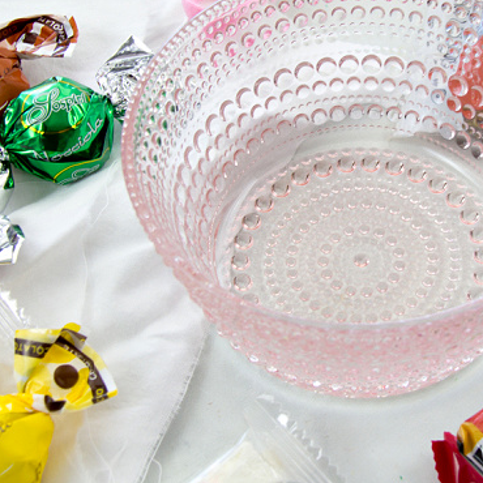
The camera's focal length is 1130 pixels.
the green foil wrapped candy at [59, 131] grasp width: 3.1 cm.
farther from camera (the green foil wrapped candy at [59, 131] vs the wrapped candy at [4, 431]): The green foil wrapped candy.
